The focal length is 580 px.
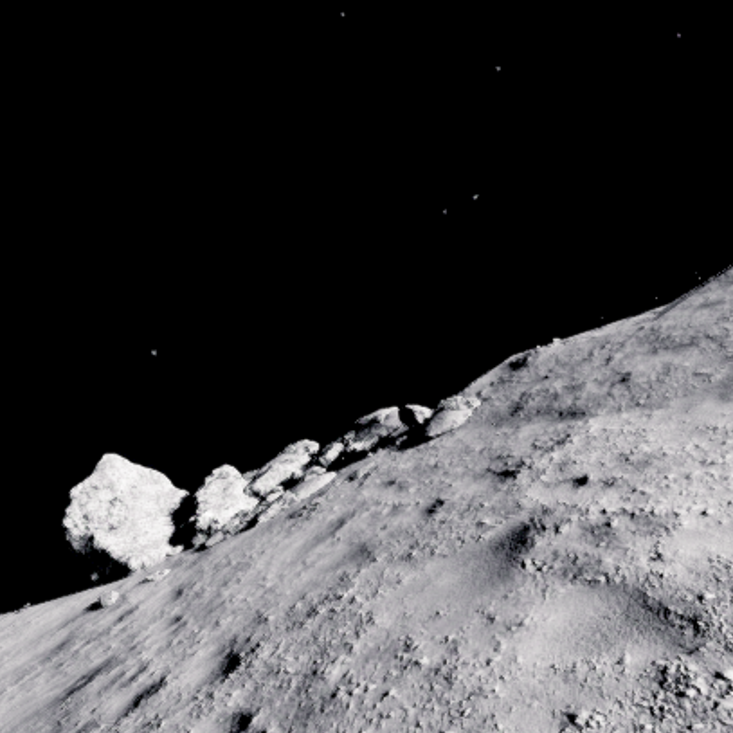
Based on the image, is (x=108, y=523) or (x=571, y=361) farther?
(x=108, y=523)

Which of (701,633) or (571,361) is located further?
(571,361)

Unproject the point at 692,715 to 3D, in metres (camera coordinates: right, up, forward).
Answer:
(1.48, -1.63, 2.84)

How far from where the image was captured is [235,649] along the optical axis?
607cm

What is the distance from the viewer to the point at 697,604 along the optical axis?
12.0 ft

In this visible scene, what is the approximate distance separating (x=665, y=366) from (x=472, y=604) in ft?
20.5

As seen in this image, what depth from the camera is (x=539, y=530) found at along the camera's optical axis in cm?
557

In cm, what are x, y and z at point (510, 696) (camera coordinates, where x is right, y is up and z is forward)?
(80, -192, 341)

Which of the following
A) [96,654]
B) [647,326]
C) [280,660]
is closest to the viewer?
[280,660]

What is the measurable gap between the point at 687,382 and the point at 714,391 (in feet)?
2.30

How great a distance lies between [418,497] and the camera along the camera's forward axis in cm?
869

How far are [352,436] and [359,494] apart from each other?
4.57m

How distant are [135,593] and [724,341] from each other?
1089 cm

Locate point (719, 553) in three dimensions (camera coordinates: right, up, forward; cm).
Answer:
(228, -126, 413)

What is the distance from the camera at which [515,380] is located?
43.2 ft

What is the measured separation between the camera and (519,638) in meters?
3.95

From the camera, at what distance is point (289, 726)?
4.09 meters

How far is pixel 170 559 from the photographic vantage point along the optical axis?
12.4 metres

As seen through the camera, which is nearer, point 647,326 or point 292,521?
point 292,521

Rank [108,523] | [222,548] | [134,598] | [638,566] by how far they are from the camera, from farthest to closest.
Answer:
[108,523] → [222,548] → [134,598] → [638,566]

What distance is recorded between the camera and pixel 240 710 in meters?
4.62

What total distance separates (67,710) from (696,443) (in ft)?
24.7

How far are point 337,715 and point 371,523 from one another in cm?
458
